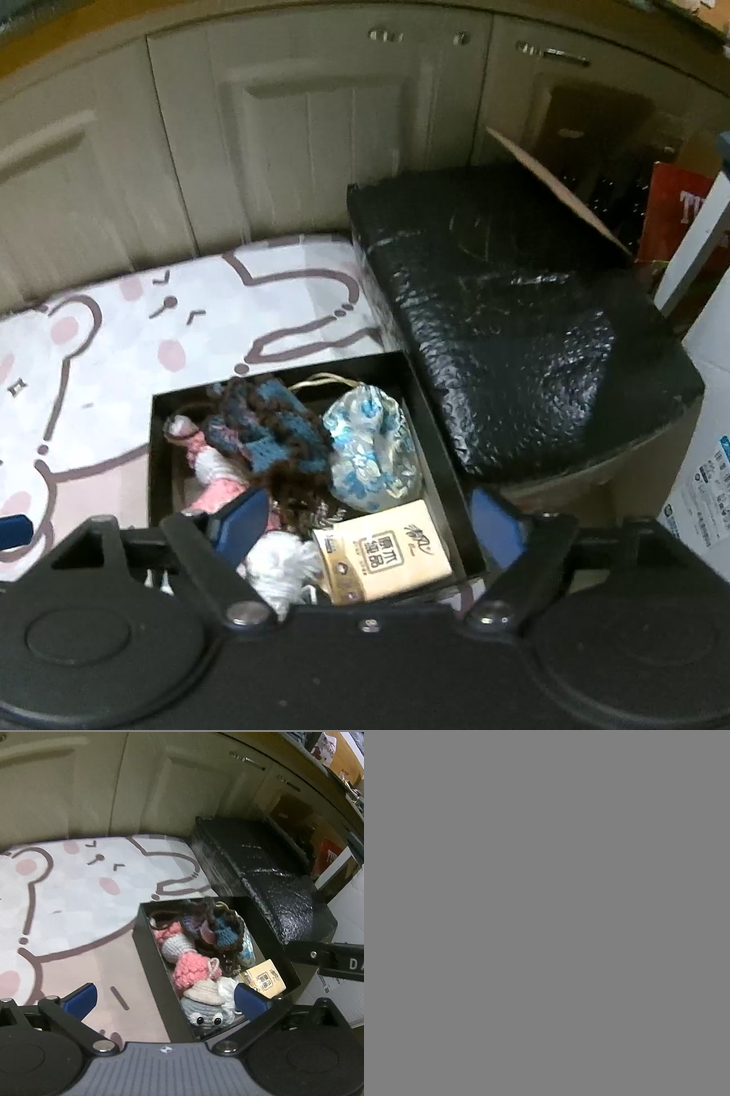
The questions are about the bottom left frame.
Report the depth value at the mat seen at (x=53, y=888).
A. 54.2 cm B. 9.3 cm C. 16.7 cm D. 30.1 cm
D
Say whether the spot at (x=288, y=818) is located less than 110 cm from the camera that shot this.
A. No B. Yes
B
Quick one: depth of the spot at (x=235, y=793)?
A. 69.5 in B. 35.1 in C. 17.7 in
C
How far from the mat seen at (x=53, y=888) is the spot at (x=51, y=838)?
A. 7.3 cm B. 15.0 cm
B
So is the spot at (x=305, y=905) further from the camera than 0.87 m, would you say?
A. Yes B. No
B
